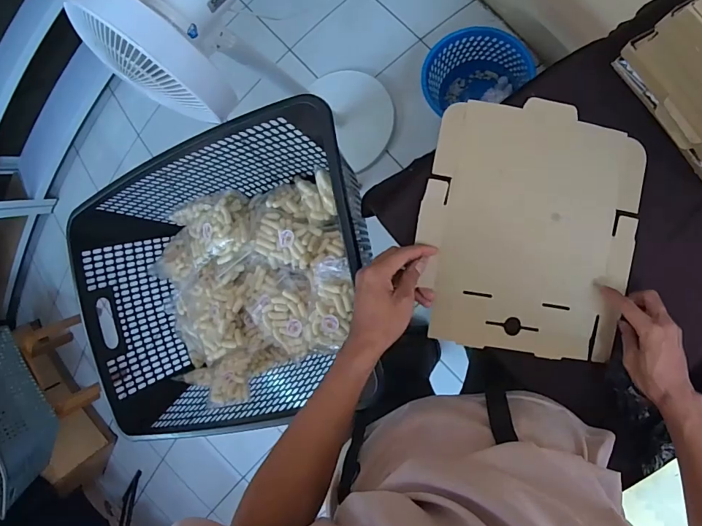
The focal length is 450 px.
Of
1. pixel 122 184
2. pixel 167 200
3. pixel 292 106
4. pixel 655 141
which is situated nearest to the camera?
pixel 655 141

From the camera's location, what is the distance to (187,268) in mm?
866

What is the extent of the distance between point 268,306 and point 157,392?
304 mm

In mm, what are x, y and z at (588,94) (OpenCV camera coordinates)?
(262, -213, 456)

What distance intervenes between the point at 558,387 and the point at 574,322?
0.08 metres

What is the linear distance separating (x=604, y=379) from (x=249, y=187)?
70.4cm

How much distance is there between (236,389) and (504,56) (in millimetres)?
990

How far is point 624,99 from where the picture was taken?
0.45m

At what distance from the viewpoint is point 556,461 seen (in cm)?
34.0

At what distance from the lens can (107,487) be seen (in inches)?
72.88

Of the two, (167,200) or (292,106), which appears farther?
(167,200)

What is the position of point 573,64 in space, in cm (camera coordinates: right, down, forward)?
(24.8, -25.6, 46.8)

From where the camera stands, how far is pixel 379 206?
55.1 cm

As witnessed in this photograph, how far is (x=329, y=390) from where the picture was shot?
0.44 m

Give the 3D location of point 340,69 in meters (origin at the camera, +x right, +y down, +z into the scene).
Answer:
(-0.071, -0.609, 1.349)

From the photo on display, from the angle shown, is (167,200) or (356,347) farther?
(167,200)

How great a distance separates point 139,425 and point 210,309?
263mm

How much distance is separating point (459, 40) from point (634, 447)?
98.7 centimetres

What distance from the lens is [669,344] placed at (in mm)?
380

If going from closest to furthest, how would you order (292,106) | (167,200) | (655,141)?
(655,141), (292,106), (167,200)

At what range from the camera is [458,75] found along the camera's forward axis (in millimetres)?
1182

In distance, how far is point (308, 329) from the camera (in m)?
0.76

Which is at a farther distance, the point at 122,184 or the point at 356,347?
the point at 122,184
